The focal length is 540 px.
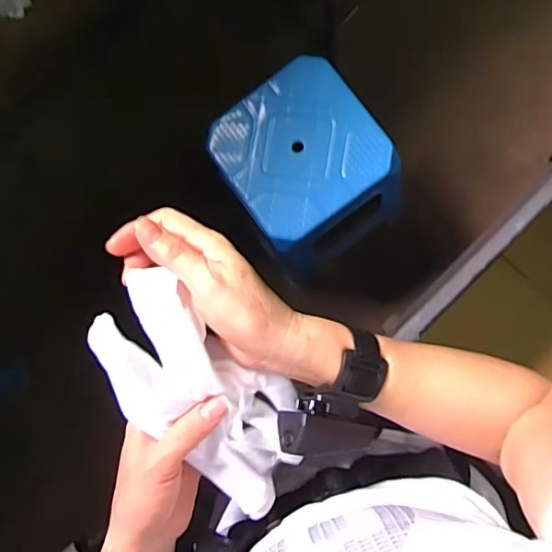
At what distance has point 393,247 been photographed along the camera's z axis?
4.312 feet

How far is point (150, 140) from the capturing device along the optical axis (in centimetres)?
155.2

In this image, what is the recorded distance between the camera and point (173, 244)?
35.1cm

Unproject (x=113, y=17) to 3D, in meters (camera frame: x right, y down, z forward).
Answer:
(-0.419, -0.668, 1.393)

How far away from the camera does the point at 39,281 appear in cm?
161.8

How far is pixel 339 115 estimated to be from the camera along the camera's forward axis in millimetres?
968

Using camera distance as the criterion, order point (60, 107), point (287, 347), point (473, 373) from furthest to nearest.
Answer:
point (60, 107) → point (473, 373) → point (287, 347)

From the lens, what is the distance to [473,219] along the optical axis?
4.094 ft

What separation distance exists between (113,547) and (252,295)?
20.6 cm

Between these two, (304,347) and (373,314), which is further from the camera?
(373,314)

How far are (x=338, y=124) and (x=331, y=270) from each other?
0.453m

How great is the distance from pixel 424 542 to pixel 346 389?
0.360 feet

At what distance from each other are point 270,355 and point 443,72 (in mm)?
1156

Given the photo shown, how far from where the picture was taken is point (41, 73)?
1407 millimetres

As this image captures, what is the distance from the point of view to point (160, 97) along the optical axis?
58.88 inches

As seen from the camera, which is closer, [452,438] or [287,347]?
[287,347]

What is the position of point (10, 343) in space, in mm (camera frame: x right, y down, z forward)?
(-786, 200, 1608)

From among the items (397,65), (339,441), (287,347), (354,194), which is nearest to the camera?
(287,347)

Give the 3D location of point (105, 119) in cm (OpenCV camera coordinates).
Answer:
(-48.7, -44.7, 154.2)

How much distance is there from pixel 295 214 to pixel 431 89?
580mm

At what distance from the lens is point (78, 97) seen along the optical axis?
149.2cm

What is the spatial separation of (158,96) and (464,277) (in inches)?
42.70

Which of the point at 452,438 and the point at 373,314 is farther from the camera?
the point at 373,314
